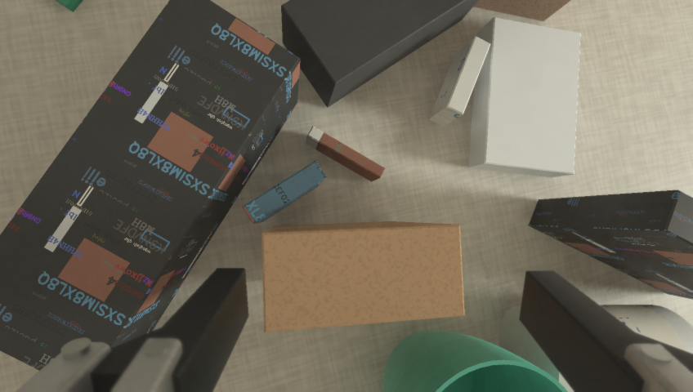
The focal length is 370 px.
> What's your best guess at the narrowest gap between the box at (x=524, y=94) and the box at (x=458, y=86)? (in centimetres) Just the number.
0.5
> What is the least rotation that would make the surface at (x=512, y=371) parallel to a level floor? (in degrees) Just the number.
82
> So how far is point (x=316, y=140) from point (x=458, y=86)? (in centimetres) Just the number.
9.9
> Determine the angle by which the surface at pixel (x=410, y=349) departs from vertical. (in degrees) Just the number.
10
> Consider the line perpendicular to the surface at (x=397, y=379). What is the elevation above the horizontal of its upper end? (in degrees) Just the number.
7
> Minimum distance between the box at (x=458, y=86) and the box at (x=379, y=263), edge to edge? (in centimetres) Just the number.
8.0
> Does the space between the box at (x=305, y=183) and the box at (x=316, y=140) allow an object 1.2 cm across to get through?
Yep
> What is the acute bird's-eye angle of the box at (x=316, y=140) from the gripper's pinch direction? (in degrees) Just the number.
29
